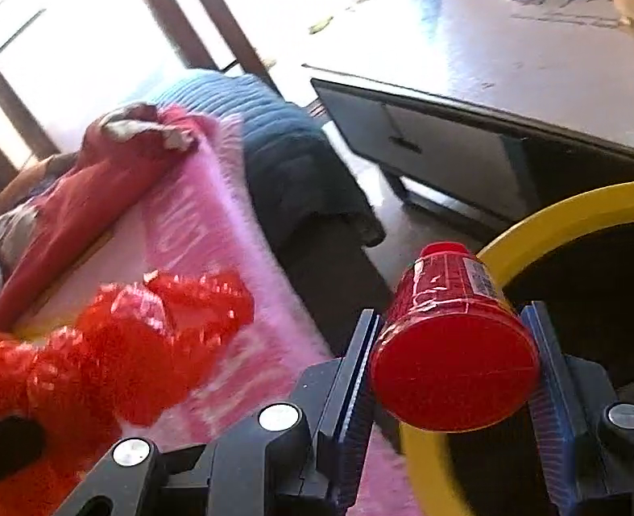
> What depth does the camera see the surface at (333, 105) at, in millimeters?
1054 millimetres
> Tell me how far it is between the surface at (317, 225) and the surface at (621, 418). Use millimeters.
746 millimetres
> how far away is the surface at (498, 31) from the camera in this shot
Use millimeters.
707 millimetres
